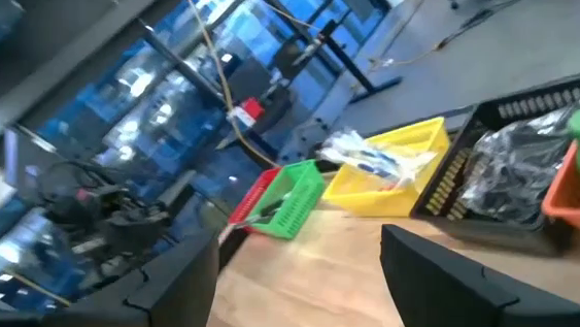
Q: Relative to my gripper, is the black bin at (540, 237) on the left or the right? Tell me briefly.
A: Going by the photo, right.
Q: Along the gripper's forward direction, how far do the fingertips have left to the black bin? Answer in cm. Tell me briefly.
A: Around 10.0 centimetres to go.
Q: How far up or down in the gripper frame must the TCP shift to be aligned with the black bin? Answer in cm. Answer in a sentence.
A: The black bin is 6.0 centimetres down.
